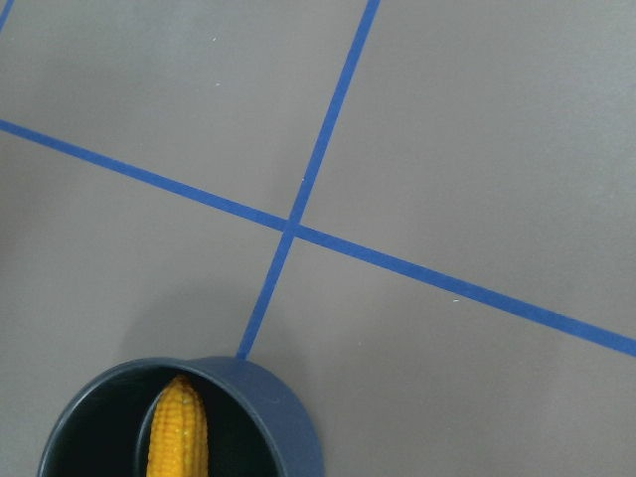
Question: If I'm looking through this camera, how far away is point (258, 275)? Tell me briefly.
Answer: Maybe 36.1 cm.

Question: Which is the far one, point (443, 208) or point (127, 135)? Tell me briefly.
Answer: Point (127, 135) is further.

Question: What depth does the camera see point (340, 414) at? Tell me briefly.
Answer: Point (340, 414) sits about 32.7 cm away.

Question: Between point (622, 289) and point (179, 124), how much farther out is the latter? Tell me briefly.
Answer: It's 11.6 cm deeper.

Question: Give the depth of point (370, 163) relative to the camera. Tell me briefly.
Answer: 35.0 cm from the camera.

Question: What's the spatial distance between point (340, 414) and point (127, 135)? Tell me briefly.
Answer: Best guess: 30.5 cm.

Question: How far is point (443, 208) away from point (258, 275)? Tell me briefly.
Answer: approx 15.0 cm

